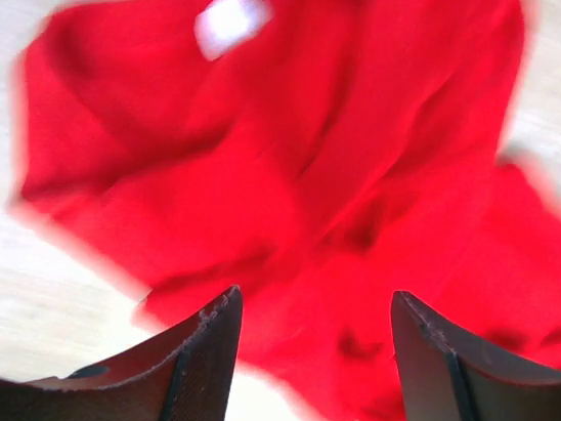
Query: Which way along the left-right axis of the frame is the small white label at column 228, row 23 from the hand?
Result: Left
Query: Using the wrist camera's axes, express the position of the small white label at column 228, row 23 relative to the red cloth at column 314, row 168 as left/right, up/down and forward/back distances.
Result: 3.8 centimetres left / 6.2 centimetres up / 1.7 centimetres back
